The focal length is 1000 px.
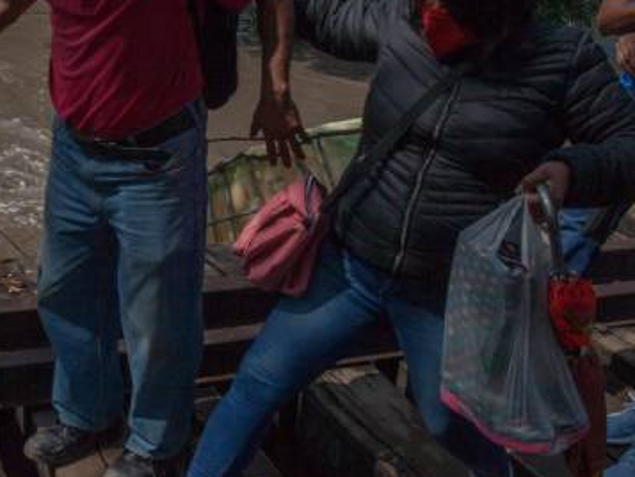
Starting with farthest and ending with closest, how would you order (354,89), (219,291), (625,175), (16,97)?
(354,89)
(16,97)
(219,291)
(625,175)

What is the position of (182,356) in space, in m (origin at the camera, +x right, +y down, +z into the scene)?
(-0.37, 0.33, 2.76)

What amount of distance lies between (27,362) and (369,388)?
1228 mm

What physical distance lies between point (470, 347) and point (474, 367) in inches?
1.8

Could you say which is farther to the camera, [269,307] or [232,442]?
[269,307]

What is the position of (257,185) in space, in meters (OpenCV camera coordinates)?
(-0.33, -0.28, 5.38)

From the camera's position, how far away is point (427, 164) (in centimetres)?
244

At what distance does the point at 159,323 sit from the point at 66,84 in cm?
69

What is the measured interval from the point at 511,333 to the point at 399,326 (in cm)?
36

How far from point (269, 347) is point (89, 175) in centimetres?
66

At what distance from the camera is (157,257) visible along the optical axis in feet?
8.53

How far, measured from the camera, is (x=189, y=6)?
259 centimetres

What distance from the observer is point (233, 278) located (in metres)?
4.01

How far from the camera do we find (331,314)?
2573mm

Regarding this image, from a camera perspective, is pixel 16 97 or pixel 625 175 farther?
pixel 16 97

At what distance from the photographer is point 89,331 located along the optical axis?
9.49 ft

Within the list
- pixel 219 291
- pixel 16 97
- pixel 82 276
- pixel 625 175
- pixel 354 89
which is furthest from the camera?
pixel 354 89

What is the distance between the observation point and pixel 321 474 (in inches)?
144

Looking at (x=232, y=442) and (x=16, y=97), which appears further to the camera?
(x=16, y=97)

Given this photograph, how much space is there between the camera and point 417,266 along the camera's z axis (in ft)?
8.11

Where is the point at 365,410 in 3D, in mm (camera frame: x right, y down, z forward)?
(155, 592, 3553)

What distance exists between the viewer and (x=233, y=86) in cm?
279

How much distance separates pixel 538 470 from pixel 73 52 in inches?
77.0
